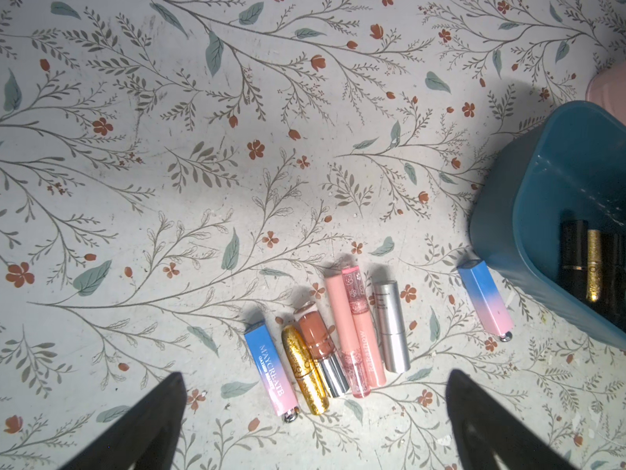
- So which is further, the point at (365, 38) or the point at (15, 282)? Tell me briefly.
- The point at (365, 38) lies farther out.
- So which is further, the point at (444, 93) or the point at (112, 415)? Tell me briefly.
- The point at (444, 93) lies farther out.
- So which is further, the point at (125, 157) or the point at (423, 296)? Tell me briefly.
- The point at (423, 296) lies farther out.
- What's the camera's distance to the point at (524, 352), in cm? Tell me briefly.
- I'd estimate 28.2 cm.
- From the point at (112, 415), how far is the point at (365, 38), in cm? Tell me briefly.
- I'd say 39.5 cm.
